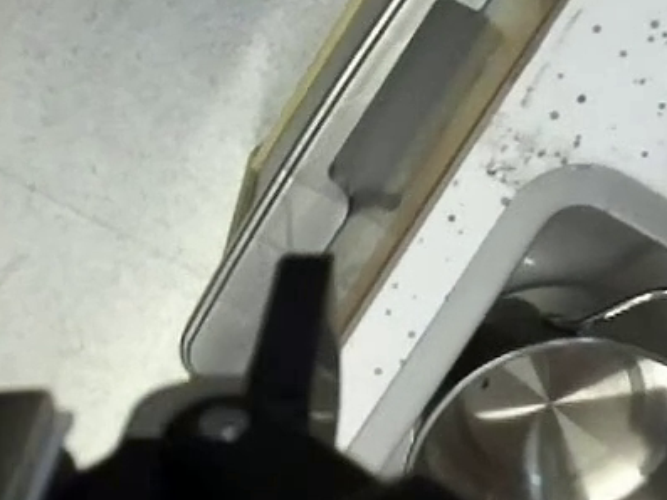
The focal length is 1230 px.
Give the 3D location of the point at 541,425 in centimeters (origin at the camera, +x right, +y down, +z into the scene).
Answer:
(8.3, 6.9, 48.9)

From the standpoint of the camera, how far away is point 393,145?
0.575m

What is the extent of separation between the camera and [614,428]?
49.3cm

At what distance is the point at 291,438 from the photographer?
0.375 feet

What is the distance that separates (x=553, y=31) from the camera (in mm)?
401

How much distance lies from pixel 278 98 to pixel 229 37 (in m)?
0.063

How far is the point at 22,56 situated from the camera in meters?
1.021

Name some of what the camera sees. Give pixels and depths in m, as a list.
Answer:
- pot (595, 448): 0.497 m

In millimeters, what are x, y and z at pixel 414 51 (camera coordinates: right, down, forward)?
(39, -96, 588)

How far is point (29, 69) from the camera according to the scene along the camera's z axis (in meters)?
1.025

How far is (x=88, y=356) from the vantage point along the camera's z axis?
1135 mm

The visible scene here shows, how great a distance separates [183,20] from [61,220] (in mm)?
211

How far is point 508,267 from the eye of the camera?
0.439 meters
